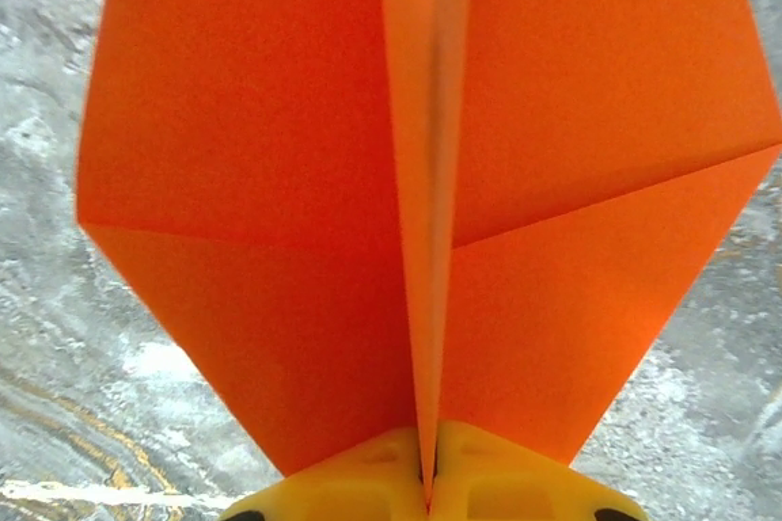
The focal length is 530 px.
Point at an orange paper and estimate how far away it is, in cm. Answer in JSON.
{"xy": [413, 172], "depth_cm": 8.8}
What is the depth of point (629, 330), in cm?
10.0
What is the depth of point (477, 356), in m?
0.095
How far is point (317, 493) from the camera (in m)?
0.069
